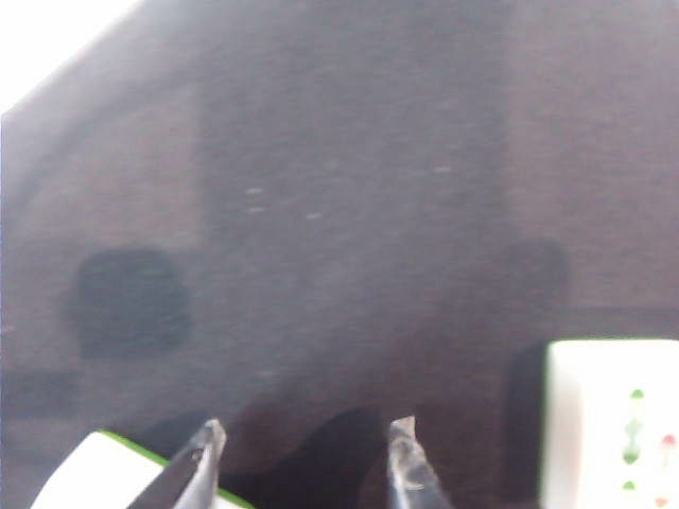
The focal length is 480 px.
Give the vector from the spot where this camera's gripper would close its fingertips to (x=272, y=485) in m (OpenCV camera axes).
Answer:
(-0.010, 0.019, 0.025)

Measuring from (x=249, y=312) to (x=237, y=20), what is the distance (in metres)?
0.065

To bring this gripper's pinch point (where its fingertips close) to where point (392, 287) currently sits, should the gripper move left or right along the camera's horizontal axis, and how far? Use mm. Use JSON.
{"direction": "right", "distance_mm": 20}

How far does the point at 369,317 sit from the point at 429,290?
0.63 inches

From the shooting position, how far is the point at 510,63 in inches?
4.37

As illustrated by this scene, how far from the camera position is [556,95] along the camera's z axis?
113mm

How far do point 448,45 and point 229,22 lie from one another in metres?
0.049

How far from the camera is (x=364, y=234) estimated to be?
114mm

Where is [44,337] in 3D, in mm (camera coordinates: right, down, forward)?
(-70, 19, 111)

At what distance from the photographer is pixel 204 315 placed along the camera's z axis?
11.3 cm

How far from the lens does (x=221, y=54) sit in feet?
0.348

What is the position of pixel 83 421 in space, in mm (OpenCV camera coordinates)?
(-63, 39, 114)

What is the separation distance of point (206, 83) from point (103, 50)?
0.89 inches

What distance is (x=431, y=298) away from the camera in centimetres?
11.7

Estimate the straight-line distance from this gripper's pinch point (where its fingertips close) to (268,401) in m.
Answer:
0.024

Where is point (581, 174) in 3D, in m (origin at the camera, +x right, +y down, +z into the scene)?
(0.056, -0.019, 0.116)

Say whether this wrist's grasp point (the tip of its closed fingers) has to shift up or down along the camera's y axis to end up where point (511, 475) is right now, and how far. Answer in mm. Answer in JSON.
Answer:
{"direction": "down", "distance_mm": 19}

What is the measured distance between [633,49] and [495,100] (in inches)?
1.37

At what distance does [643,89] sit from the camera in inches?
4.49

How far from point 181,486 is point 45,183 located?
0.072 metres

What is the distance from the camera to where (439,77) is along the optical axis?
0.110m

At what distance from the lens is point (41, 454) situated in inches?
4.51
